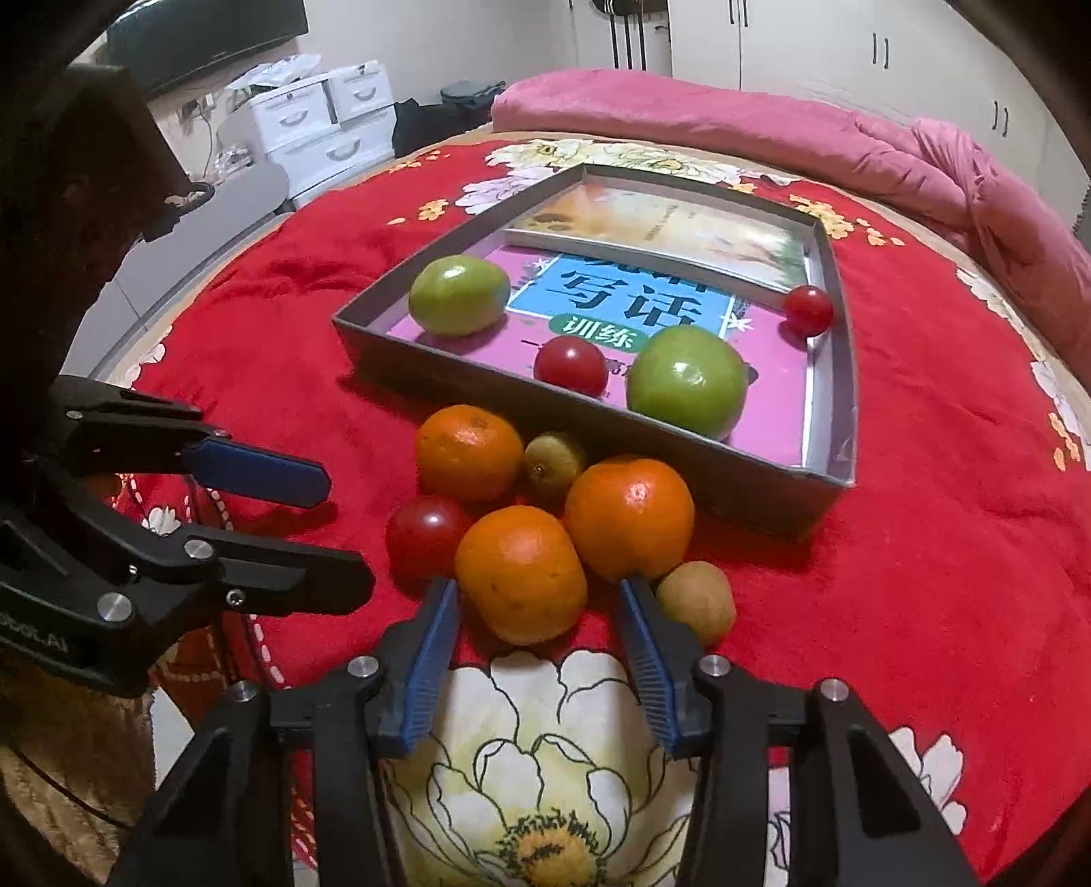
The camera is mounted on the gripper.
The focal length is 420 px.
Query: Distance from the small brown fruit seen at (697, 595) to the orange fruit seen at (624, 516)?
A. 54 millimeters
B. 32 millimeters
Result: B
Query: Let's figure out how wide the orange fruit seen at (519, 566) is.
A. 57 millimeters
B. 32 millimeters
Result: B
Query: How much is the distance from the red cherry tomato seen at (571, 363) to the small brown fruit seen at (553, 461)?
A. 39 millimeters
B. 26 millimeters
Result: A
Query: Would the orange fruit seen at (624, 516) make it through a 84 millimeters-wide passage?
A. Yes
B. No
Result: A
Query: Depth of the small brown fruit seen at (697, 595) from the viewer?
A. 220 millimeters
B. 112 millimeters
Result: B
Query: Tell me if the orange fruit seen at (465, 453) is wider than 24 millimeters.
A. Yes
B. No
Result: A
